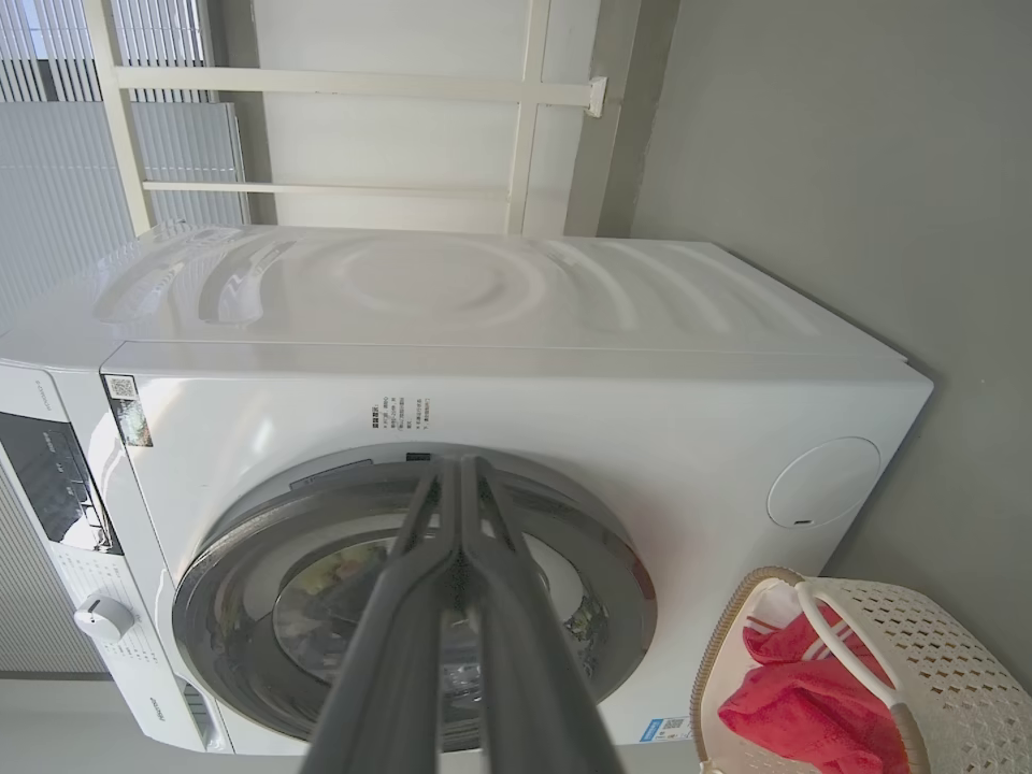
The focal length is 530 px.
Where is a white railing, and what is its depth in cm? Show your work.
Location: (527, 92)
Edge pixels: (106, 117), (536, 117)
Size in the image = 536 - 106 = 430 px
Physical size ≈ 77.5 cm
Depth = focal length * physical size / size in the image = 530 * 77.5 / 430 = 95.5 cm
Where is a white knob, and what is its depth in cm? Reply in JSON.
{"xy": [102, 616], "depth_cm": 51.2}
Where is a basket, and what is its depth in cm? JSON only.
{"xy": [972, 724], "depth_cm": 31.9}
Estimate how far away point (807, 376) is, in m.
0.408
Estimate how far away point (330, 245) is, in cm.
63.8
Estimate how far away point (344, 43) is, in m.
0.970
